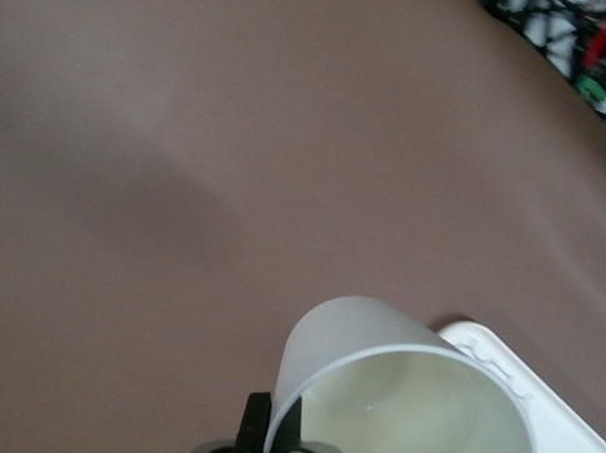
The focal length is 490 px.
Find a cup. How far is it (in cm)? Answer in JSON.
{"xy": [387, 391], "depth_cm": 20.8}
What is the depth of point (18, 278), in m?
0.391
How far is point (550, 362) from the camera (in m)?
0.441
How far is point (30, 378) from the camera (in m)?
0.396
